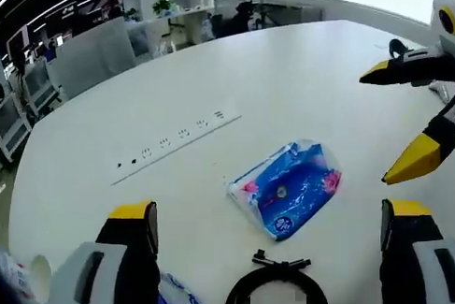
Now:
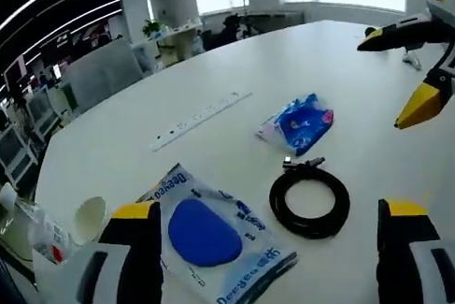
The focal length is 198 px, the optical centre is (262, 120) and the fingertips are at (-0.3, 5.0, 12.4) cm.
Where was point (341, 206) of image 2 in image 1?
out of view
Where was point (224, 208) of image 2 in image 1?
[174, 295]
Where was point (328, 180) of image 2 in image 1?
[308, 287]
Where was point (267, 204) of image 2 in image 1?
out of view
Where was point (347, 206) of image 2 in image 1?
out of view
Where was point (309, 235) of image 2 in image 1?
out of view
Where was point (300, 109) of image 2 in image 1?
[294, 169]
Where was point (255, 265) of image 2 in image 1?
out of view
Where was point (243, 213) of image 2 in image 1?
out of view
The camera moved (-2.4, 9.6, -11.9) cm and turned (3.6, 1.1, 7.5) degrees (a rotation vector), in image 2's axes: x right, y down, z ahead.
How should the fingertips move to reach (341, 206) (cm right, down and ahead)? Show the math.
Same point in image 1: out of view, so can't triangulate
Estimated depth ≈ 21.9 cm
Right of the camera ≈ 9.9 cm
Down from the camera ≈ 10.8 cm
Offset = (right, down, depth) - fingertips = (9.9, 10.8, 21.9) - (-0.3, 5.0, 12.4) = (10.2, 5.8, 9.5) cm
If I closed now, would that point be between the fingertips? no
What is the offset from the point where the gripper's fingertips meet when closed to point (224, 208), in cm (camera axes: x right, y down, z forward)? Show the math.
Same point in image 1: (174, 295)
Lens distortion: too large to triangulate
Estimated depth ≈ 24.2 cm
Right of the camera ≈ -5.0 cm
Down from the camera ≈ 11.7 cm
Offset = (right, down, depth) - fingertips = (-5.0, 11.7, 24.2) - (-0.3, 5.0, 12.4) = (-4.7, 6.7, 11.8) cm
If I closed now, would that point be between the fingertips? no
